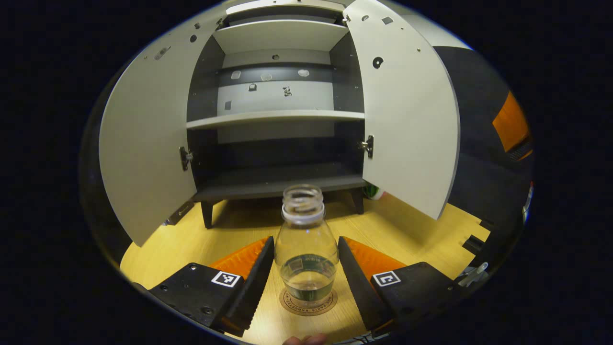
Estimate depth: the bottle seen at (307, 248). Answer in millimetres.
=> Somewhere near 103 mm.
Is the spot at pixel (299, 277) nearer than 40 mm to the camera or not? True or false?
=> False.
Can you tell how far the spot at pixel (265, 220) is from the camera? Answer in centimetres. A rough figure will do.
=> 43 cm, roughly.
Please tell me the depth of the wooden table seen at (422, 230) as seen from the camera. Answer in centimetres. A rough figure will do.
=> The camera is 32 cm from the wooden table seen at (422, 230).
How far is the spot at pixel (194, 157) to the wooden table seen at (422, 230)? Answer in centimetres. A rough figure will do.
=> It's about 67 cm.
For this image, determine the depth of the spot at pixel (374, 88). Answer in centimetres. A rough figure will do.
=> Depth: 29 cm.
